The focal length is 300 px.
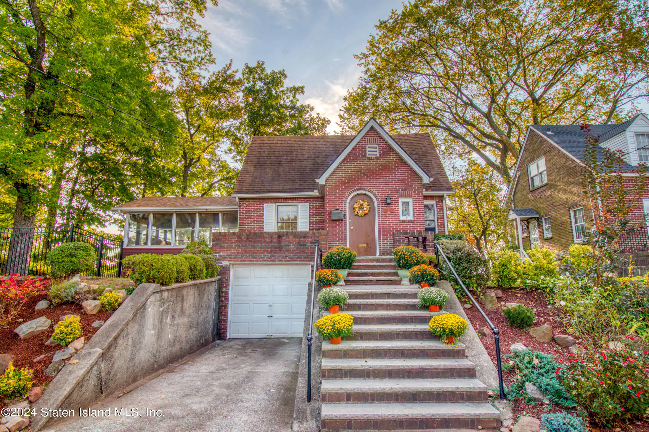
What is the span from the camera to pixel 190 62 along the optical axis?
19.4 metres

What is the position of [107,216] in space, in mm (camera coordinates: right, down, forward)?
(-12740, 45, 17422)

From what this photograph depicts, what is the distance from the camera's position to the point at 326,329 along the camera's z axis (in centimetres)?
504

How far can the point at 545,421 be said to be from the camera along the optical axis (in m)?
3.62

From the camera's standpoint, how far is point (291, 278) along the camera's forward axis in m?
9.73

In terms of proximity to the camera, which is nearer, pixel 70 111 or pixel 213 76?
pixel 70 111

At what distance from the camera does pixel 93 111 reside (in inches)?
441

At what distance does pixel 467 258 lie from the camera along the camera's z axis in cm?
723

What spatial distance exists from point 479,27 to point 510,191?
10.9m

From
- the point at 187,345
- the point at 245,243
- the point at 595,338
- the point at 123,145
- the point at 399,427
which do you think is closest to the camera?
the point at 399,427

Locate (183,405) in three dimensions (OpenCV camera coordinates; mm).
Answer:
(-2218, 2977, 4656)

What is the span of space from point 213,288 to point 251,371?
344 centimetres

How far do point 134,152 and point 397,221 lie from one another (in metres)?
14.6

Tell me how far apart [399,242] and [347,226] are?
6.27 ft

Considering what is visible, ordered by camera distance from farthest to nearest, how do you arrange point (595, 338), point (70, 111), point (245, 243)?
point (70, 111)
point (245, 243)
point (595, 338)

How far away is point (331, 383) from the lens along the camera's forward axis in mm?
4398

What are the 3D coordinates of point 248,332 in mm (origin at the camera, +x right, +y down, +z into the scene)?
(-2464, 3818, 9656)

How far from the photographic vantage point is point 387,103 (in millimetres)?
22391

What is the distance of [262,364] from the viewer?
6918 mm

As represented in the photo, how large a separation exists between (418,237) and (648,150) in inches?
477

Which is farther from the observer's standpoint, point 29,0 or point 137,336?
point 29,0

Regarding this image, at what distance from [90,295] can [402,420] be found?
6.00 m

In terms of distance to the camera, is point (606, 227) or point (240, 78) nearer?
point (606, 227)
